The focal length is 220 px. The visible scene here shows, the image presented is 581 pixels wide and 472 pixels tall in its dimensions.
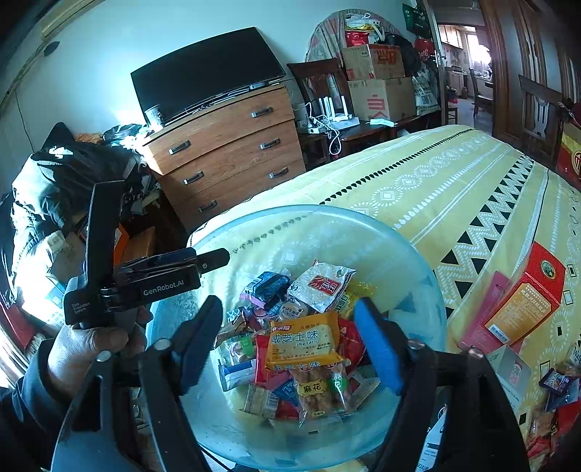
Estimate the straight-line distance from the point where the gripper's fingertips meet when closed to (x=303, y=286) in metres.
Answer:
0.202

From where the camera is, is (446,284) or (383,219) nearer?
(446,284)

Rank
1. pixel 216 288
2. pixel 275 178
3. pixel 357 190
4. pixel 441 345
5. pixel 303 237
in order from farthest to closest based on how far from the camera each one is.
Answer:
pixel 275 178 → pixel 357 190 → pixel 303 237 → pixel 216 288 → pixel 441 345

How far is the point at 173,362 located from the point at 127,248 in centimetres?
103.0

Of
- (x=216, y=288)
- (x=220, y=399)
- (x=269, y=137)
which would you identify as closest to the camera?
(x=220, y=399)

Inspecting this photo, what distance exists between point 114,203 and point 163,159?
0.958 m

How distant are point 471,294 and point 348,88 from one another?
1609 millimetres

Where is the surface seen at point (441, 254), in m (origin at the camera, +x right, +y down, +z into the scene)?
(0.295, 0.024, 0.361)

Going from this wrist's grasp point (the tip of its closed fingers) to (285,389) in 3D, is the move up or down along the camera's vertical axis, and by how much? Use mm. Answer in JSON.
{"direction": "down", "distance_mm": 133}

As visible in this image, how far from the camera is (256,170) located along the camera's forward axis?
1142 millimetres

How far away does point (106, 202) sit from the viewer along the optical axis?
0.399 ft

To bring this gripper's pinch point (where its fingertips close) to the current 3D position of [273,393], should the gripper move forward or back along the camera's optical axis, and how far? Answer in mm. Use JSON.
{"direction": "forward", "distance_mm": 91}

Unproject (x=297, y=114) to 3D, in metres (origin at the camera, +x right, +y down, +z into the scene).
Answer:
(0.052, -0.822, 1.271)

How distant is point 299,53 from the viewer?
3.849ft

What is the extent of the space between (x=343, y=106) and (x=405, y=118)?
1.597ft

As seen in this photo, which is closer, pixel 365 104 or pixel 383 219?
pixel 383 219

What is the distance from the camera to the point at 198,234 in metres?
0.569

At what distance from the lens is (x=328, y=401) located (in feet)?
0.635

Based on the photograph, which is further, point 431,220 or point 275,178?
point 275,178

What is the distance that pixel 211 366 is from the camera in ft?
0.940

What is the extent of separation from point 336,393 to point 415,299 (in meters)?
0.193

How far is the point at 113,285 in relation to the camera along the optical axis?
0.389 feet

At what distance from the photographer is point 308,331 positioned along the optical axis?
0.829ft

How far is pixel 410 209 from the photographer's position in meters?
0.461

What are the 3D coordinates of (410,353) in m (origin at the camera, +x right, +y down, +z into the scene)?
(0.044, 0.041, 0.066)

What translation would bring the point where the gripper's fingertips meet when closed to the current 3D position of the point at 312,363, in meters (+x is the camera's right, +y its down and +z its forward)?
(0.024, 0.098, 0.091)

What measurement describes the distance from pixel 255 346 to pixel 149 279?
7.97 inches
